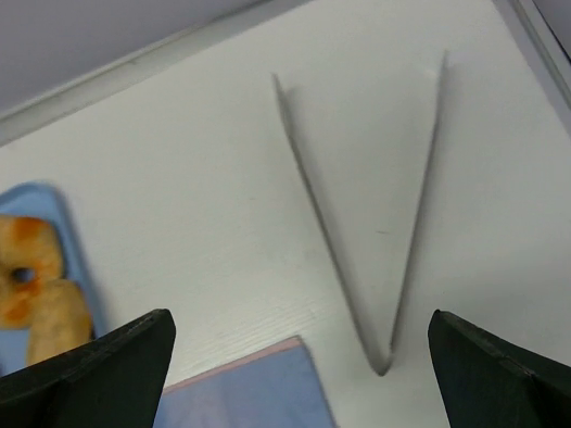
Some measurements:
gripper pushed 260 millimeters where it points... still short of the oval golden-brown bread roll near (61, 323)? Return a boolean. false
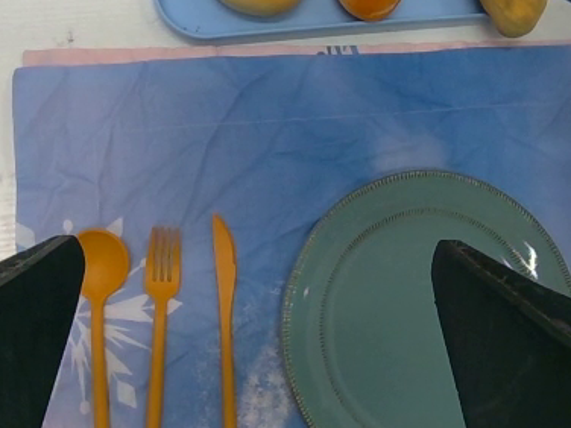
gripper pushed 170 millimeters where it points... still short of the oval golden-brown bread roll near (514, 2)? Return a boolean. true
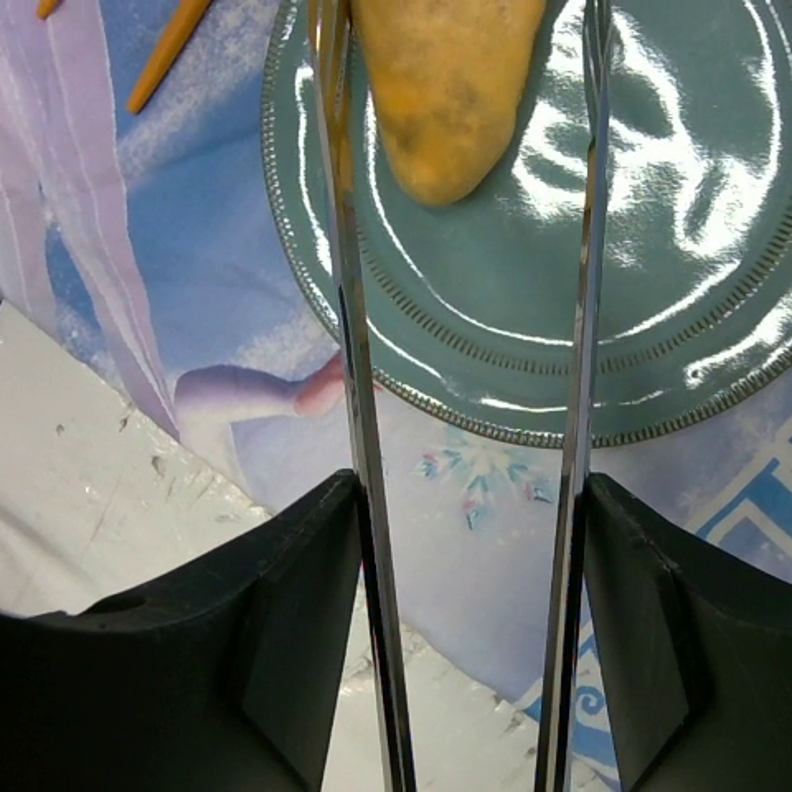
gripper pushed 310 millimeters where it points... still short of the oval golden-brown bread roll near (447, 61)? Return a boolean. false
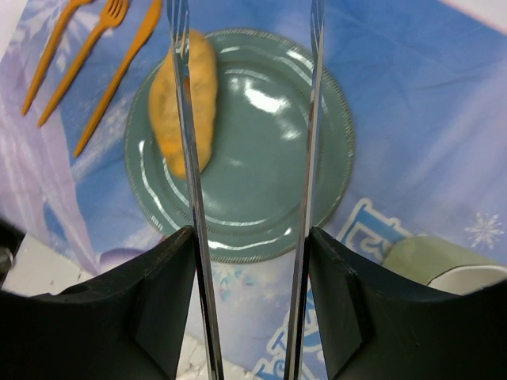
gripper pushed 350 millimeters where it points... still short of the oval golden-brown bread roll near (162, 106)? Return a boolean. false
